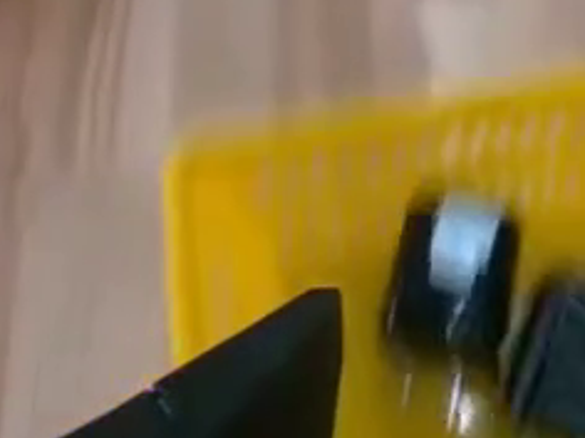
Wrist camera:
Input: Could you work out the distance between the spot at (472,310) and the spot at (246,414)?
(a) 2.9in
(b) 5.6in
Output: (b) 5.6in
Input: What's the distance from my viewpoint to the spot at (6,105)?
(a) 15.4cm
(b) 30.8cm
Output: (b) 30.8cm
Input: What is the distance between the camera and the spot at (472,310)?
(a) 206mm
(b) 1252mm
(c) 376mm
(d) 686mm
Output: (a) 206mm
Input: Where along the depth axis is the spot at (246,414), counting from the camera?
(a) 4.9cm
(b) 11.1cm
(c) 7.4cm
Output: (c) 7.4cm
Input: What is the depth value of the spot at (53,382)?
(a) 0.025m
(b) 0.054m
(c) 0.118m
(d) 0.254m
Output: (d) 0.254m
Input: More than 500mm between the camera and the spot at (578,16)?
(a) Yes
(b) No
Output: (b) No
